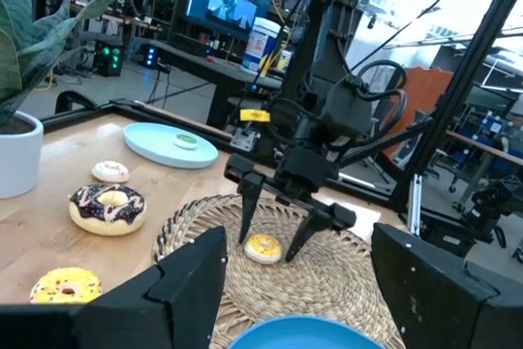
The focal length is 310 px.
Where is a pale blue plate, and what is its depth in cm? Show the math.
Pixel: (147, 136)
Edges: (124, 135), (215, 157)
Size in the image = √((215 - 124)² + (157 - 135)²) = 94 px
Actual size ≈ 17.5 cm
Distance = focal length · actual size / size in the image = 310 · 17.5 / 94 = 57.7 cm
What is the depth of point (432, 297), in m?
0.07
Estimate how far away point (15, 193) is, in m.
0.35
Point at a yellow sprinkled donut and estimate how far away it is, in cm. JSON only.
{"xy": [70, 285], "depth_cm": 25.7}
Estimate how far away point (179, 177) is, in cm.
54.3
